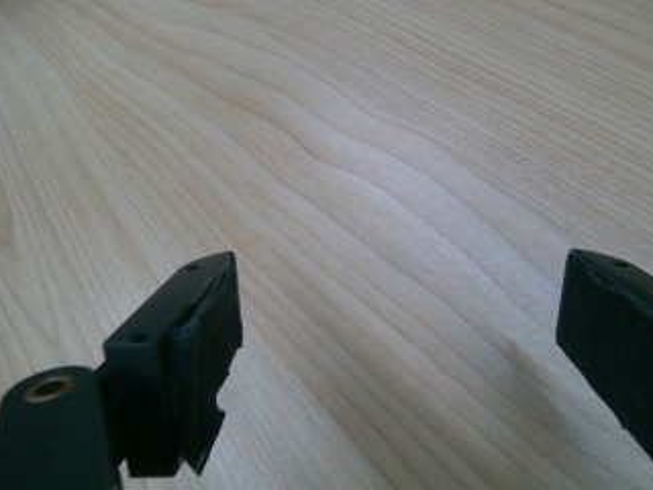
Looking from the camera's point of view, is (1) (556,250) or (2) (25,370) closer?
(1) (556,250)

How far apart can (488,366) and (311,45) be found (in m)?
0.154

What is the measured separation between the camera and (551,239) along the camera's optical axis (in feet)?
0.427

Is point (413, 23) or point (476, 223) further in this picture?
point (413, 23)

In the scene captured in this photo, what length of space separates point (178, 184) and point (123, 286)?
0.043m

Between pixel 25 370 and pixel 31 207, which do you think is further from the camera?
pixel 31 207

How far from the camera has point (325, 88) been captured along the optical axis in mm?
183

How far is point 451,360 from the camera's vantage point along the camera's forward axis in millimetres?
121

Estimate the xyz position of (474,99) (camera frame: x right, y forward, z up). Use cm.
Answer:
(5.6, 16.3, 5.5)

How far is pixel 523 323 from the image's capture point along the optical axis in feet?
0.396

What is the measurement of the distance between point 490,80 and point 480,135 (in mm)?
28

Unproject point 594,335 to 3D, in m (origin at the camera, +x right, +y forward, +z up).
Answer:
(0.051, 0.080, -0.017)

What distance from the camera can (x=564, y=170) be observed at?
0.460 ft

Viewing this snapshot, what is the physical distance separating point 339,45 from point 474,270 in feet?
0.394

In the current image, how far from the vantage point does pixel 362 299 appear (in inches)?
5.32

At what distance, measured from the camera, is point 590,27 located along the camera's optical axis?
6.57 inches

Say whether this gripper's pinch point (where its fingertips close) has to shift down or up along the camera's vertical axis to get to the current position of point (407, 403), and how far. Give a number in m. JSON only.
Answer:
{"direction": "down", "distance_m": 0.036}

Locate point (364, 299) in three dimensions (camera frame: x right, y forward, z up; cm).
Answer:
(1.2, 13.5, -1.7)

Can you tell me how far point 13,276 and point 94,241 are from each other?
3.2cm

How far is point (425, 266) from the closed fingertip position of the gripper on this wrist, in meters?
0.028

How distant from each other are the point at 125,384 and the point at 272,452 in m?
0.067

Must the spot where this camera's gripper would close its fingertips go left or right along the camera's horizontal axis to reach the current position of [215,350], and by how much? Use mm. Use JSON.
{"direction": "left", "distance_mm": 38}

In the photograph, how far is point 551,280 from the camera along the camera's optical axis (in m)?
0.124

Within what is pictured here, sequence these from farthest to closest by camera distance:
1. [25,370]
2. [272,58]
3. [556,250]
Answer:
[272,58] → [25,370] → [556,250]

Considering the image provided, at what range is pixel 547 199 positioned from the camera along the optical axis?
137 mm

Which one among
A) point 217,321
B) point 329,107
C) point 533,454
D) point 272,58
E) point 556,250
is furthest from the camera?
point 272,58

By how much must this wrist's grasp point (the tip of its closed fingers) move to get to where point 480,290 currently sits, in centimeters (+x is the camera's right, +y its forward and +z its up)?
(2.8, 1.7, -0.7)
